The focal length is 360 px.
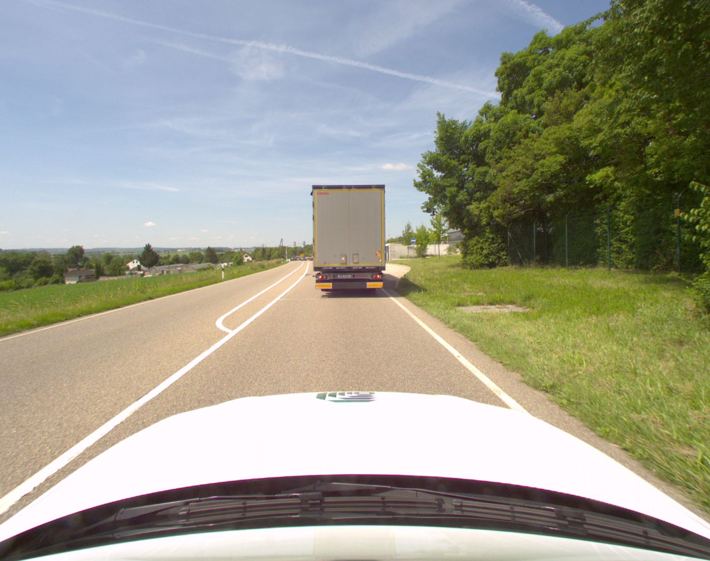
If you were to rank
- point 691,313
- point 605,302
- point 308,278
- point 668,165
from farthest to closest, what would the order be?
point 308,278
point 668,165
point 605,302
point 691,313

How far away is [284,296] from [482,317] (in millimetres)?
7168

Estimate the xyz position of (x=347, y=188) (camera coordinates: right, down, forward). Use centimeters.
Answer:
(-29, -311, 1220)

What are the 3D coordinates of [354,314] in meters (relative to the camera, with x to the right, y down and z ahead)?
(-0.04, 0.82, 9.09)

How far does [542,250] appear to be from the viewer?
72.2ft

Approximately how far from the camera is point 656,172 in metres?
11.7

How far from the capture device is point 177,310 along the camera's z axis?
10623 millimetres

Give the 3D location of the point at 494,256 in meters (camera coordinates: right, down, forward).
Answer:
(8.28, -1.47, 21.86)

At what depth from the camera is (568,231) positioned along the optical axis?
17.6 m

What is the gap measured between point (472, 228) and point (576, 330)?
58.0 ft

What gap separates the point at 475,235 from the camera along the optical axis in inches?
877

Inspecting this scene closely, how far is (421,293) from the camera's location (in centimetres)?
1305

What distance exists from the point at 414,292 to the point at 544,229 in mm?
13820

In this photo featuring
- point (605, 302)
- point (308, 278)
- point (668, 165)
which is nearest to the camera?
point (605, 302)

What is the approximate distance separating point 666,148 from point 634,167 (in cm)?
436

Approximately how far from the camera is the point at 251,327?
7.68 m

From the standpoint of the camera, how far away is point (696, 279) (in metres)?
6.73

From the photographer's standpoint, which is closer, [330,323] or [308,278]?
[330,323]

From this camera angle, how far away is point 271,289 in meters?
16.7

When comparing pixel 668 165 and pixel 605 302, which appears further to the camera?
pixel 668 165

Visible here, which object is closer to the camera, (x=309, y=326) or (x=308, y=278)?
(x=309, y=326)

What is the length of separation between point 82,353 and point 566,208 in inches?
707

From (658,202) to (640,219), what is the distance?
99 centimetres
